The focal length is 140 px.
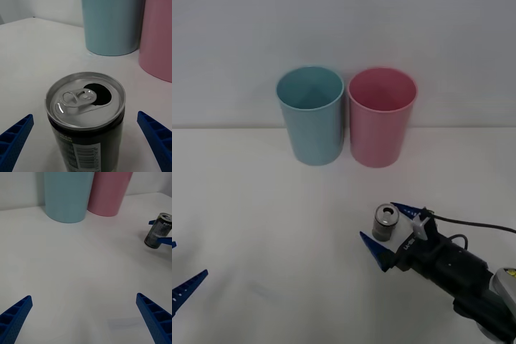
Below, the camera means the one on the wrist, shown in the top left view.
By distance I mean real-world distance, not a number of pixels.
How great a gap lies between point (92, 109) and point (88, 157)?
3.3cm

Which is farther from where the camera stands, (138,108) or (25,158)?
(138,108)

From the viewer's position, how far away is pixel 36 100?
244mm

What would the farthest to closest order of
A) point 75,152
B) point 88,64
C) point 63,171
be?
1. point 88,64
2. point 63,171
3. point 75,152

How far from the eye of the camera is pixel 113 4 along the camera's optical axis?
273 millimetres

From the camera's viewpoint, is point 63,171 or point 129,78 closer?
point 63,171

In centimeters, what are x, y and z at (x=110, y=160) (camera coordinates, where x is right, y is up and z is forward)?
(1.9, -5.6, 10.8)

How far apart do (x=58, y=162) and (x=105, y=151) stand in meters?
0.093

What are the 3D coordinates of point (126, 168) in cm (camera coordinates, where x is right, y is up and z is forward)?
(4.3, -8.7, 15.4)

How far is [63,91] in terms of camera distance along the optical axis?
0.103 metres

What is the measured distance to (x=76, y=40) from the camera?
45.2 cm

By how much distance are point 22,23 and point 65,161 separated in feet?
2.496

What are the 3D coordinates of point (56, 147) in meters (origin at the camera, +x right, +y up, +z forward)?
(-0.036, -0.076, 0.177)

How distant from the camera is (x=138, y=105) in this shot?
0.718 ft

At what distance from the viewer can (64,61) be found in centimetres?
34.8

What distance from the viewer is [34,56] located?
380mm

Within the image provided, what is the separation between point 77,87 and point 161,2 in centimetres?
20.2

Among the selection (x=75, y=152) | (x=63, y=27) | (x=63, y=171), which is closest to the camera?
(x=75, y=152)

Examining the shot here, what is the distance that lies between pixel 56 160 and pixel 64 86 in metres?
0.105

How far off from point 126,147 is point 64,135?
11.6cm

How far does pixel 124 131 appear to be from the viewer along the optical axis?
18.8 cm

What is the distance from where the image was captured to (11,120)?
21.4 cm

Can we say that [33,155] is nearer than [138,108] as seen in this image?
Yes
